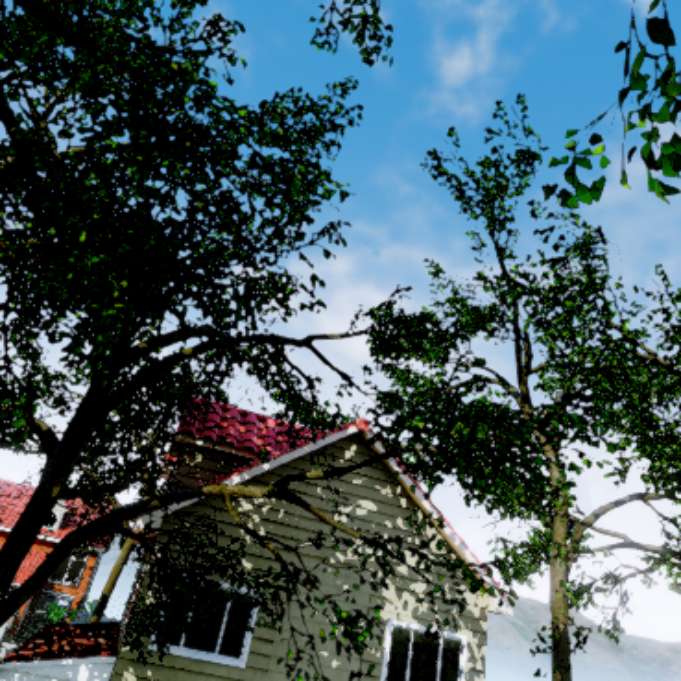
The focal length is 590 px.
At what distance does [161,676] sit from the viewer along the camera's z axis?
12834 millimetres

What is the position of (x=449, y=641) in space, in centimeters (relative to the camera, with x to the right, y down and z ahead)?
(254, 675, 1483)

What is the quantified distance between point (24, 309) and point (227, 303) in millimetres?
14002

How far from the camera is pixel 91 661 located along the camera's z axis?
1255 cm

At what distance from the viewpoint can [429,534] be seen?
15.4 metres

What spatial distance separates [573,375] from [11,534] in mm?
32810

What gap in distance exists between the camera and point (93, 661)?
12556mm

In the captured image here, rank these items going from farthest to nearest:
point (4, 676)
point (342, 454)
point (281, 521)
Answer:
point (342, 454), point (281, 521), point (4, 676)

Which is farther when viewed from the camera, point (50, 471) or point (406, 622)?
point (406, 622)

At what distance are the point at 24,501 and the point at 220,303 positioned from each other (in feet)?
157

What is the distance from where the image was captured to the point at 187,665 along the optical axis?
1302 centimetres

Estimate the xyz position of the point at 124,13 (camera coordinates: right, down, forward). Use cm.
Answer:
(-229, -349, 584)

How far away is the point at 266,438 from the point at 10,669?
6.54m

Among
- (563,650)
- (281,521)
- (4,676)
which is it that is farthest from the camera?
(563,650)

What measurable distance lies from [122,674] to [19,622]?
36880 mm

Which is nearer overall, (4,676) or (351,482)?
(4,676)

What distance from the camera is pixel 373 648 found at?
1422cm

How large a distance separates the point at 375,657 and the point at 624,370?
24.7 m

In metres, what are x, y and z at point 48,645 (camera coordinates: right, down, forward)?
(-6.46, 6.55, 14.42)

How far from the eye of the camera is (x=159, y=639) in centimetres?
1146

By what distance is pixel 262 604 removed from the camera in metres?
10.9

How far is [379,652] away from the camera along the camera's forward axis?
46.7 ft
